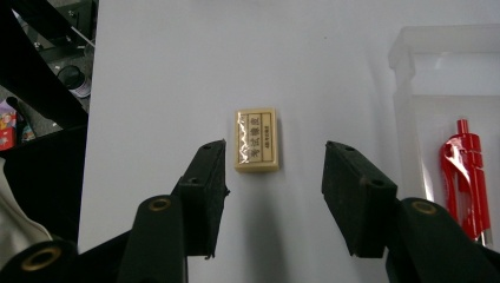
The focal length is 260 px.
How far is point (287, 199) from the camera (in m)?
0.134
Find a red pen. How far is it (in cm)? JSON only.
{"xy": [460, 157], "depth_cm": 12.1}
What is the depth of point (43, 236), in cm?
22.9
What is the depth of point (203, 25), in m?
0.182
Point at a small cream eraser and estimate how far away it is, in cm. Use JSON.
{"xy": [256, 159], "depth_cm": 13.0}
